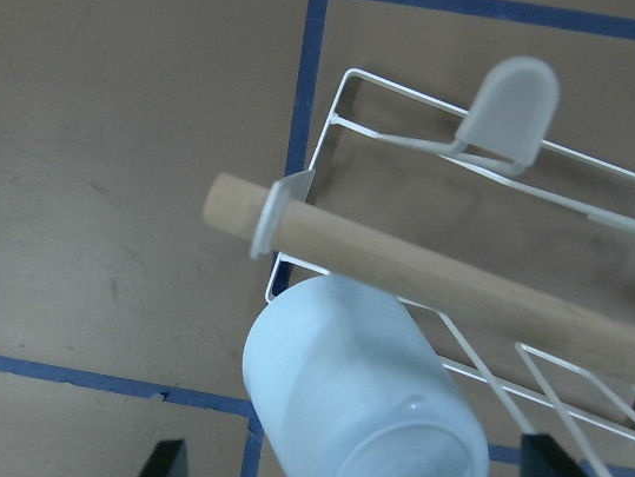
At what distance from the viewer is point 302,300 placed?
20.8cm

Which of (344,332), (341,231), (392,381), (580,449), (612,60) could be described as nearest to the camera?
(341,231)

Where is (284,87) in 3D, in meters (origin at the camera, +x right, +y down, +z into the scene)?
(-0.018, -0.081, 0.296)

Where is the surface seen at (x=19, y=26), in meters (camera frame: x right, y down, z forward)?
(-0.164, -0.116, 0.300)

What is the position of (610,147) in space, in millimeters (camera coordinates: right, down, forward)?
(154, -48, 291)

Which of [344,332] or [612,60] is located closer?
[344,332]

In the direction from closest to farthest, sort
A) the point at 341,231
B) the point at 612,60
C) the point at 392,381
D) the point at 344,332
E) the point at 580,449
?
the point at 341,231, the point at 392,381, the point at 344,332, the point at 612,60, the point at 580,449

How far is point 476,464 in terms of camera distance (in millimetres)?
160

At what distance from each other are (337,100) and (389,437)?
0.625 feet

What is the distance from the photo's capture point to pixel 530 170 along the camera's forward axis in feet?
0.964

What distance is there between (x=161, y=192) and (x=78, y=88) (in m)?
0.072

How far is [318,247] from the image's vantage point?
0.129 metres

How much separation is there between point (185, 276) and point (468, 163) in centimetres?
16.8

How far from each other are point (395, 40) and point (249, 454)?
249 millimetres

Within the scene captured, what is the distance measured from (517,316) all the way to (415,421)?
44mm

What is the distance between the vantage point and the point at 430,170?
0.973 feet

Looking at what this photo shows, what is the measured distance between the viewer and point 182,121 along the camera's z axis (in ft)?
0.990

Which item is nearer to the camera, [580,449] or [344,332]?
[344,332]

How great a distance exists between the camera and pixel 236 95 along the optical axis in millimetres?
298

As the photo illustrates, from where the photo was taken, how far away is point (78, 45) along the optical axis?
0.300 meters

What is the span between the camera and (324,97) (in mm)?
295

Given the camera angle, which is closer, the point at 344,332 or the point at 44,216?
the point at 344,332

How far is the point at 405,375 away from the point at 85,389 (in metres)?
0.237
